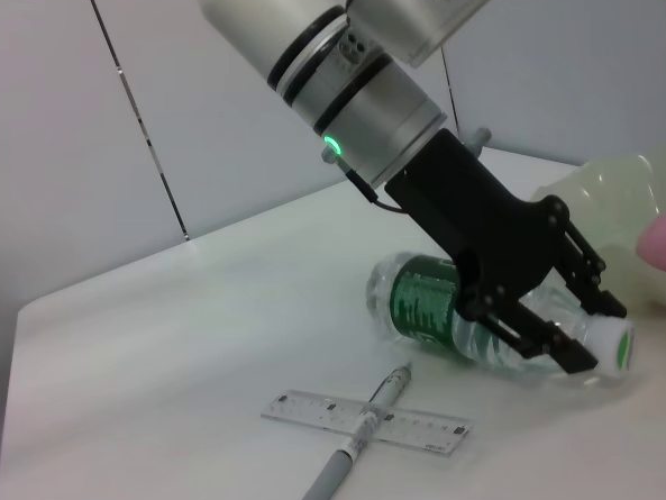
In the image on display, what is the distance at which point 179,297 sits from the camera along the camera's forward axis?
0.690 metres

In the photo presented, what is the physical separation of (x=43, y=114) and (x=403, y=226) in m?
0.411

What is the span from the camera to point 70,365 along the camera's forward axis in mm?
608

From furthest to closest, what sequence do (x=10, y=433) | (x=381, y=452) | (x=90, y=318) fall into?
(x=90, y=318) → (x=10, y=433) → (x=381, y=452)

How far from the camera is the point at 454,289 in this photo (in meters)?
0.427

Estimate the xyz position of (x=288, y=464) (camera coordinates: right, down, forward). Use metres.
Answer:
(-0.026, 0.126, 0.399)

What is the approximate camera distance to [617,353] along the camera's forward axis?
368 mm

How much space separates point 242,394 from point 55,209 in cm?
42.1

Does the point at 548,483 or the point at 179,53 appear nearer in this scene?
the point at 548,483

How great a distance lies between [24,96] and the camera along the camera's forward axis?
0.740 m

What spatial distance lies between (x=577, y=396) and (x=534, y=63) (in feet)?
1.485

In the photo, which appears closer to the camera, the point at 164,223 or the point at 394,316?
the point at 394,316

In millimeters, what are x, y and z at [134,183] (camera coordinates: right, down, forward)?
(-235, -78, 811)

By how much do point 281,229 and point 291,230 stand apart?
19 mm

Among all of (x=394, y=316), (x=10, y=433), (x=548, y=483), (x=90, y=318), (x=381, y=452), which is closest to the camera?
(x=548, y=483)

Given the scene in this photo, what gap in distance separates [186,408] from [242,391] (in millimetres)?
41

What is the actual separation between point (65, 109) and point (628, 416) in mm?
648

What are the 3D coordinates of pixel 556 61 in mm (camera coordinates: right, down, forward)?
(227, -192, 696)

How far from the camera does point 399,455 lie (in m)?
0.379

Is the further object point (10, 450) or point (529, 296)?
point (10, 450)

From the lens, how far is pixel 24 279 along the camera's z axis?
796mm

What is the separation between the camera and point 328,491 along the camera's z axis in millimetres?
360

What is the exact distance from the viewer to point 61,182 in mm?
780
